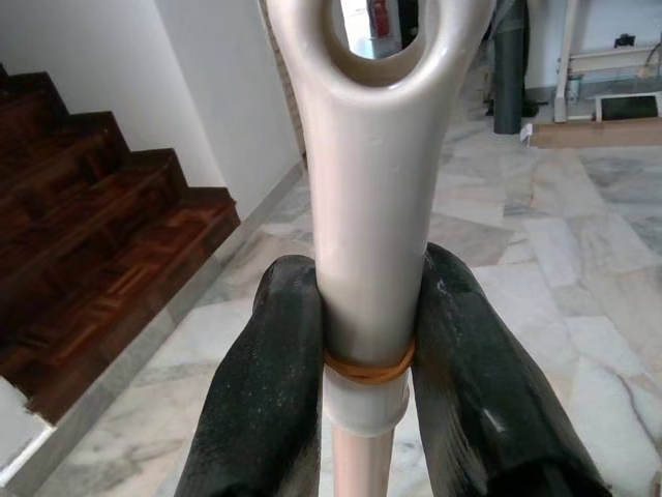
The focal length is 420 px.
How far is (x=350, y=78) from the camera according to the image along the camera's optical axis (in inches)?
2.36

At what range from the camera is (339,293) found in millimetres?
77

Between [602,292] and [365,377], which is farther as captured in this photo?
[602,292]

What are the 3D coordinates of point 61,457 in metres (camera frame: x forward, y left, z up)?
(1.032, 0.675, -0.518)

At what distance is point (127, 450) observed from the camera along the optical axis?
101.7 centimetres

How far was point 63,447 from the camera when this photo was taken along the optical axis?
1035mm

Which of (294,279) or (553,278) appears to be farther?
(553,278)

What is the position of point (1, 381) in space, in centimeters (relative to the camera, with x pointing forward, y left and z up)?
(92.4, 73.6, -29.5)

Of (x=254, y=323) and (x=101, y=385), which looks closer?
(x=254, y=323)

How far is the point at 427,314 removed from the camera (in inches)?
3.13

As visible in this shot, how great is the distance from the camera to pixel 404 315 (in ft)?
0.26

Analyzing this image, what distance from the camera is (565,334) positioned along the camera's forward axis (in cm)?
103.0

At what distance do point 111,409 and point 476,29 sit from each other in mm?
1332

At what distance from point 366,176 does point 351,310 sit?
0.088 feet

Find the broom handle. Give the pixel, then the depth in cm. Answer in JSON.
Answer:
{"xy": [370, 197], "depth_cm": 6.5}

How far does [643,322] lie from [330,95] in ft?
4.06

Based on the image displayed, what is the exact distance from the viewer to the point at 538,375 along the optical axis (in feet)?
0.21

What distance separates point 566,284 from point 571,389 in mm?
346
